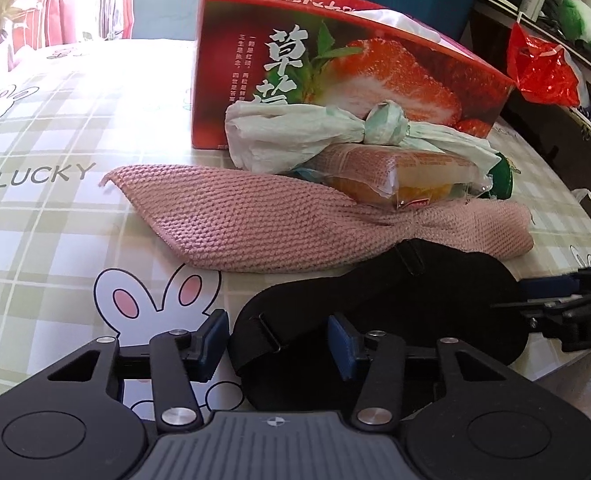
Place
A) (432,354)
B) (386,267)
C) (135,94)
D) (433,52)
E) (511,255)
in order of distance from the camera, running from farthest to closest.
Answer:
(135,94) > (511,255) > (433,52) > (386,267) > (432,354)

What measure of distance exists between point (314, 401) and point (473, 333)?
0.108 meters

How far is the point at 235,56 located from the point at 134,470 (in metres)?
0.229

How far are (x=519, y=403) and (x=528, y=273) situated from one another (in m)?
0.268

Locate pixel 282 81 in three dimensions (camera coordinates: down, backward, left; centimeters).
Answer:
(-11.6, -22.3, 0.8)

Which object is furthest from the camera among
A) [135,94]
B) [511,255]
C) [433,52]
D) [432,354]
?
[135,94]

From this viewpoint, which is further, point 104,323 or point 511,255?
point 511,255

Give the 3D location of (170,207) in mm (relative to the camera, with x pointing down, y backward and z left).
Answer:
(-20, -192, 75)

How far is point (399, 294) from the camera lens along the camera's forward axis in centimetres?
18.2

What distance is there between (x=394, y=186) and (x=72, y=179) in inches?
8.68

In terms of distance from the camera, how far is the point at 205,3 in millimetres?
166

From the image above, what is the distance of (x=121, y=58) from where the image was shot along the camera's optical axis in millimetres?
362

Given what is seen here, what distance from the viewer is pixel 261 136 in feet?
0.661

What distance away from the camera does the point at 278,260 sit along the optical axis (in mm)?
190

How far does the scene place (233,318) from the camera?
170mm

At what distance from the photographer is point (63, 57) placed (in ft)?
1.123

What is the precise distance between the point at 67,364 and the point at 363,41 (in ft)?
0.830

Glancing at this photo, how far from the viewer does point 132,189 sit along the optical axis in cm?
18.6

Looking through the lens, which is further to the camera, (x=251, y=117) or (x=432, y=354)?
(x=251, y=117)

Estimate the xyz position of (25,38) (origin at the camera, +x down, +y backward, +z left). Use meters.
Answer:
(-0.329, -0.325, 0.430)

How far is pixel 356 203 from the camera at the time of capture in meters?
0.209

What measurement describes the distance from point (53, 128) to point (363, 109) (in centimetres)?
27.9

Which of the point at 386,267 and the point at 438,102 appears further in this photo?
the point at 438,102
